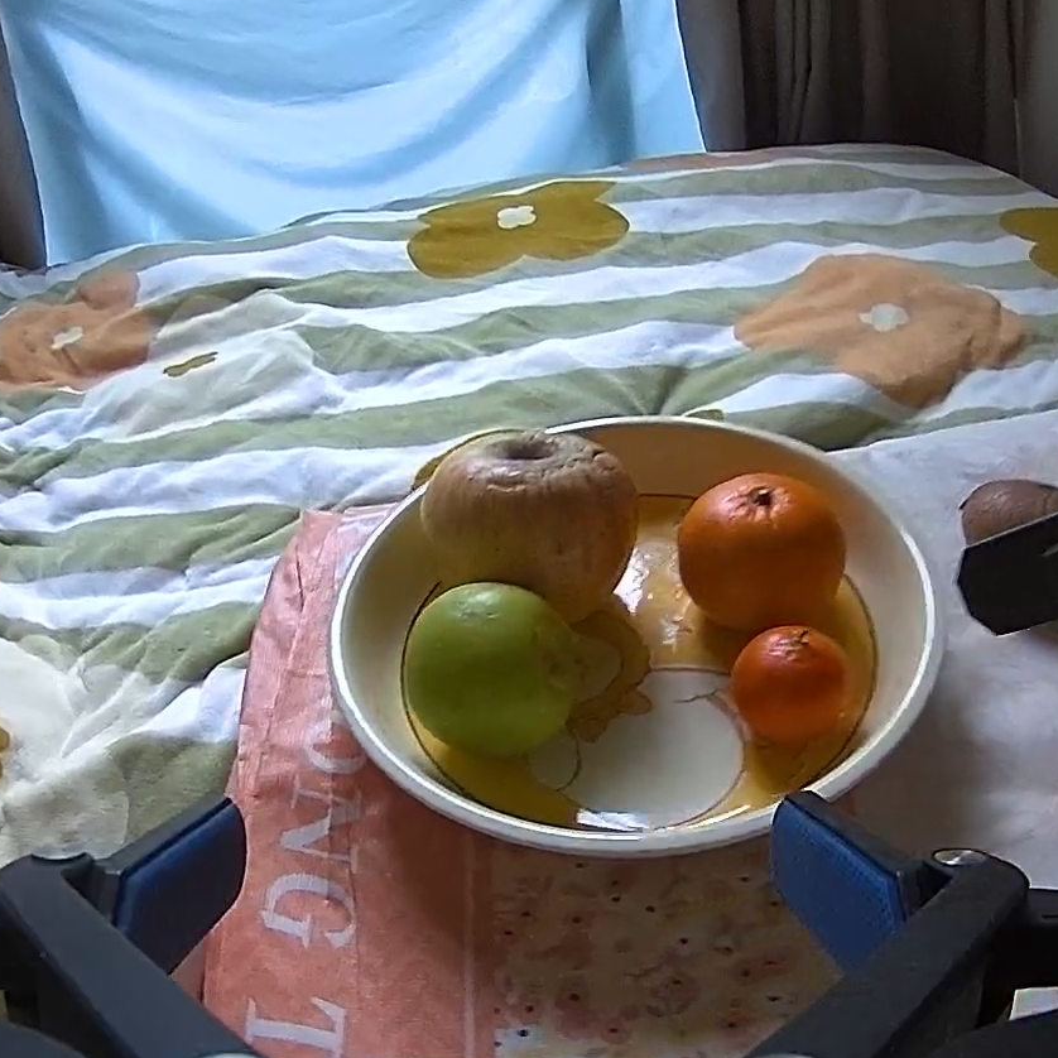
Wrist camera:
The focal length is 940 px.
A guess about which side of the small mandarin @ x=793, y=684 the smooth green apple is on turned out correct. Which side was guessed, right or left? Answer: left
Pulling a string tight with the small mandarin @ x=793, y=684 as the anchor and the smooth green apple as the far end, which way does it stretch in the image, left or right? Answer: left
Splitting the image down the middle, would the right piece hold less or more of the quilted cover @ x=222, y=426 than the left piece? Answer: less
